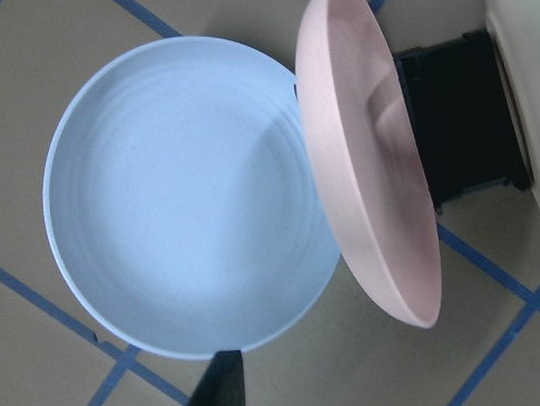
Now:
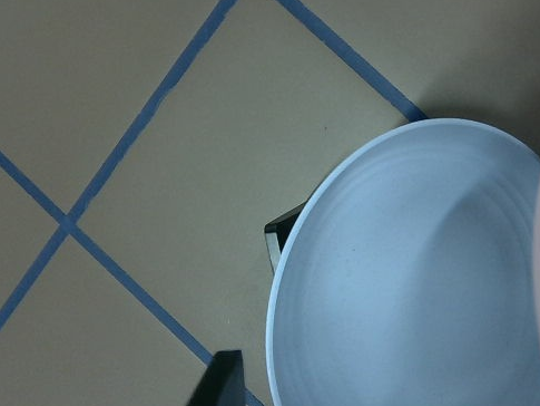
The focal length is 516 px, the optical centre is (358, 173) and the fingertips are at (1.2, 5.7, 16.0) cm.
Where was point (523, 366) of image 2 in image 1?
[302, 246]
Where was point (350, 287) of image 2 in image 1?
[132, 178]
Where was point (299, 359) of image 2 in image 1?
[87, 237]
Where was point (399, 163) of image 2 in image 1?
[170, 76]
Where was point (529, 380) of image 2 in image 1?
[307, 257]
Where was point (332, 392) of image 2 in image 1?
[123, 261]
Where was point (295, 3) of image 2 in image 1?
out of view
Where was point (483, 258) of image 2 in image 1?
[258, 157]
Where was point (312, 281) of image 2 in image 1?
[97, 172]
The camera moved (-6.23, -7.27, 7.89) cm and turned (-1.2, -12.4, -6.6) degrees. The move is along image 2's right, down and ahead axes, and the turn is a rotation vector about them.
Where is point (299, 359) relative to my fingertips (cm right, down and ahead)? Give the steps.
In image 1: (87, 237)
Lens distortion: small
Without the rotation = (87, 237) rotated by (1.2, 12.4, 6.6) degrees = (213, 198)
Parallax in y = 198 − 359 = -161 px
Pixels from centre = 198 − 173 = 25 px
Depth = (focal length × move down − pixels from centre × move ahead) ÷ parallax = (516 × (-7.27) − 25 × 7.89) ÷ (-161) = (-3751.32 − 197.25) ÷ (-161) = -3948.57 ÷ (-161) = 24.5 cm
Right of the camera = (x − centre x) × depth ÷ focal length = (299 − 358) × 24.5 ÷ 516 = -2.8 cm
Down from the camera = (y − centre y) × depth ÷ focal length = (359 − 173) × 24.5 ÷ 516 = 8.8 cm
From the fingertips = (right, down, depth) − fingertips = (-2.8, 8.8, 24.5) − (1.2, 5.7, 16.0) = (-4.0, 3.1, 8.5) cm
Would the fingertips close on that exact spot? no
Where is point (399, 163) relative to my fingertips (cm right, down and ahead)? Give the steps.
In image 1: (170, 76)
Lens distortion: small
Without the rotation = (170, 76) rotated by (1.2, 12.4, 6.6) degrees = (300, 56)
Parallax in y = 56 − 163 = -107 px
Pixels from centre = 56 − 173 = -117 px
Depth = (focal length × move down − pixels from centre × move ahead) ÷ parallax = (516 × (-7.27) − (-117) × 7.89) ÷ (-107) = (-3751.32 − (-923.13)) ÷ (-107) = -2828.19 ÷ (-107) = 26.4 cm
Right of the camera = (x − centre x) × depth ÷ focal length = (399 − 358) × 26.4 ÷ 516 = 2.1 cm
Down from the camera = (y − centre y) × depth ÷ focal length = (163 − 173) × 26.4 ÷ 516 = -0.5 cm
From the fingertips = (right, down, depth) − fingertips = (2.1, -0.5, 26.4) − (1.2, 5.7, 16.0) = (0.9, -6.2, 10.4) cm
Would the fingertips close on that exact spot? no
